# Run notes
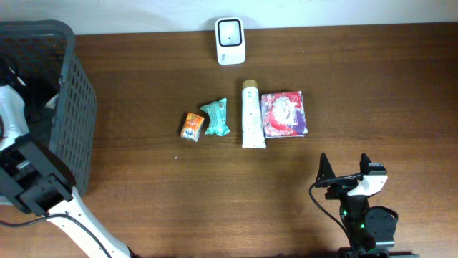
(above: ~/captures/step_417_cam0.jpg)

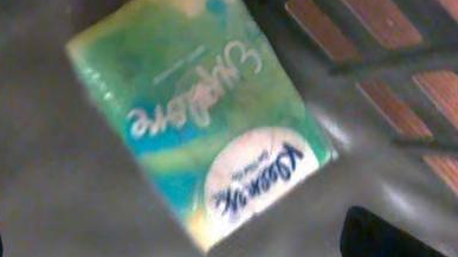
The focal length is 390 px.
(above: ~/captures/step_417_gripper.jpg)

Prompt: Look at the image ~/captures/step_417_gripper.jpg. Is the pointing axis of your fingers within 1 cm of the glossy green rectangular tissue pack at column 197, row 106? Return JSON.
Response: {"result": false}

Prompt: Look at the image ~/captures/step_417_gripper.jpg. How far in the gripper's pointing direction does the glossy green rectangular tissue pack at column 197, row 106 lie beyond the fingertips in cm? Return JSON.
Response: {"result_cm": 2.4}

